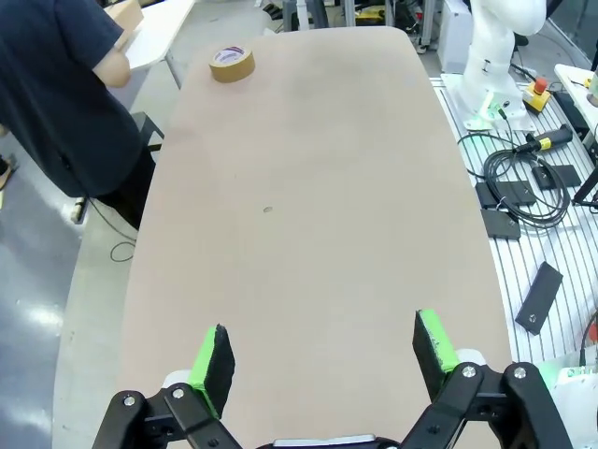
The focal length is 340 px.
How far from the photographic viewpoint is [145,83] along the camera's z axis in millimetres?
2406

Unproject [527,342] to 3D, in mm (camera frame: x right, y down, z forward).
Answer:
(442, 219, 518)

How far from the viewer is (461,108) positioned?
31.72 inches

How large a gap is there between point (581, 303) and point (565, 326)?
76mm

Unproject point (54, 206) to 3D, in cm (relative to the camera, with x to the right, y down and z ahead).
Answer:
(-164.9, -15.3, 187.2)

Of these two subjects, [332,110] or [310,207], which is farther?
[332,110]

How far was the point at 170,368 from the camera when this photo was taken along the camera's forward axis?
44.5 centimetres

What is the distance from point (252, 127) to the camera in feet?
2.17

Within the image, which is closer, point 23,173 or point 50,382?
point 50,382

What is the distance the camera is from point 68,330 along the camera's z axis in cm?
142.9

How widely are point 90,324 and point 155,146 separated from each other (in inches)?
41.79

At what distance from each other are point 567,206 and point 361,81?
0.56 metres

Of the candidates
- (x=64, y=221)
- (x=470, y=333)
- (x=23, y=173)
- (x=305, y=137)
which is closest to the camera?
(x=470, y=333)

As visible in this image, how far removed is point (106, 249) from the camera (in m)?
1.64

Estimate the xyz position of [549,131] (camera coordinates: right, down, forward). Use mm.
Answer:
(673, -260, 697)

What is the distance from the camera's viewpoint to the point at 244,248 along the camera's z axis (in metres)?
0.53

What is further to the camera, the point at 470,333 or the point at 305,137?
the point at 305,137

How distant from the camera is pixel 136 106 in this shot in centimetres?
225.9

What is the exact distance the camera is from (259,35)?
252.3 centimetres

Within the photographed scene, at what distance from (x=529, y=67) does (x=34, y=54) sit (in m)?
2.91

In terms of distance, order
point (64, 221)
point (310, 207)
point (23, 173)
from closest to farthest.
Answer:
point (310, 207) → point (64, 221) → point (23, 173)

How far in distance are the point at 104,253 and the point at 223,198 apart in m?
1.41

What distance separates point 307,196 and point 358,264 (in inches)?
5.72
